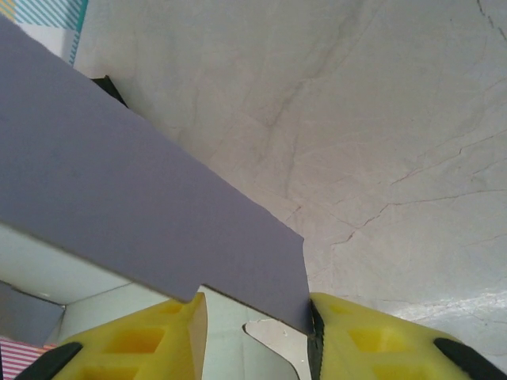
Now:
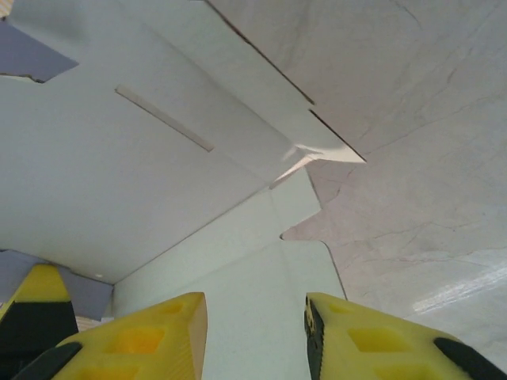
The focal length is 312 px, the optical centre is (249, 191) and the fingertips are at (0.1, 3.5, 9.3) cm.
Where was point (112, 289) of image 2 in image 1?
[62, 310]
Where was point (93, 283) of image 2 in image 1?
[39, 302]
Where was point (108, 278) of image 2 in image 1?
[56, 298]
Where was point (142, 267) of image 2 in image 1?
[98, 294]
